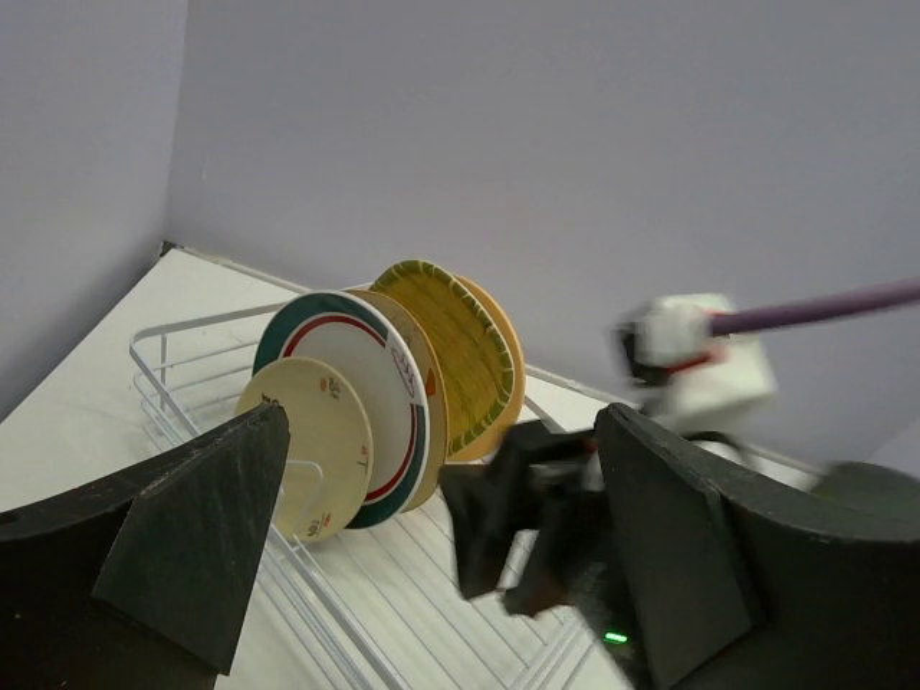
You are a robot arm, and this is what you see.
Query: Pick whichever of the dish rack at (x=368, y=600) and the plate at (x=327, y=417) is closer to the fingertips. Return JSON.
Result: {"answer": "plate"}
